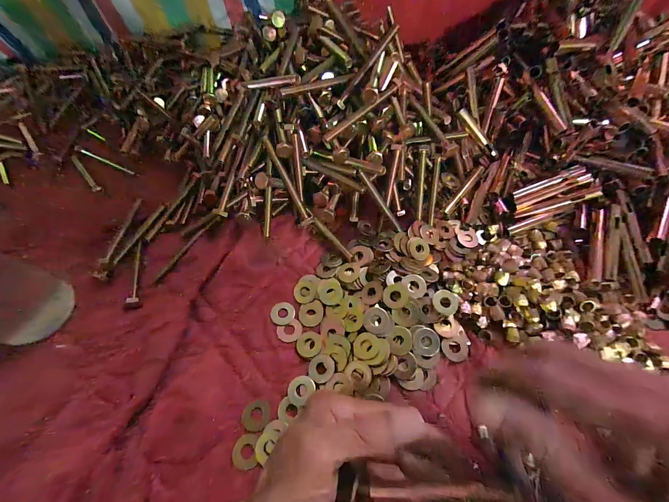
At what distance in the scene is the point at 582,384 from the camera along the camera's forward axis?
0.14m

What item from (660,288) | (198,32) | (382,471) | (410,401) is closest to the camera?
(382,471)

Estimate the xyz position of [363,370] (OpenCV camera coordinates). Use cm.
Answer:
(2.6, 10.8, 25.6)

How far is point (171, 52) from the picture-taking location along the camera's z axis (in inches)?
16.51

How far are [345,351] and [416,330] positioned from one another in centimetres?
7.0

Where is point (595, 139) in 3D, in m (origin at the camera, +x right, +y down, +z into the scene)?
(0.294, -0.125, 0.322)

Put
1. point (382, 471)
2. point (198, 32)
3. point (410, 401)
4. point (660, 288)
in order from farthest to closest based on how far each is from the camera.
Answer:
point (198, 32) > point (660, 288) > point (410, 401) > point (382, 471)

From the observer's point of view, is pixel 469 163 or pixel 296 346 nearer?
pixel 296 346

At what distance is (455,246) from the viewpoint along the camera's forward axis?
0.32 m

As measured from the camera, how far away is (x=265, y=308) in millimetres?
295

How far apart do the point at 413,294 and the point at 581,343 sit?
14.6cm

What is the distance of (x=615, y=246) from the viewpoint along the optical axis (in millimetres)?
294

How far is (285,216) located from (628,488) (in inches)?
12.98

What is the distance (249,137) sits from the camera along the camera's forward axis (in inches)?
13.27

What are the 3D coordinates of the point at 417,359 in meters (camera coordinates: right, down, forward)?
(0.077, 0.100, 0.262)

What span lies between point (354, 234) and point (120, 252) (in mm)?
269

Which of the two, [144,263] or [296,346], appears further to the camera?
[144,263]

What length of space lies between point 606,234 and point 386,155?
0.803ft

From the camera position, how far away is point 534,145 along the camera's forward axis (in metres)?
0.33

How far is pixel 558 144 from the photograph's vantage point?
31.5cm

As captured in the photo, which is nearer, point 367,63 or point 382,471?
point 382,471

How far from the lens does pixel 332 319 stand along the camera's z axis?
0.28 m

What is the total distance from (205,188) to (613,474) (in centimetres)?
41.9
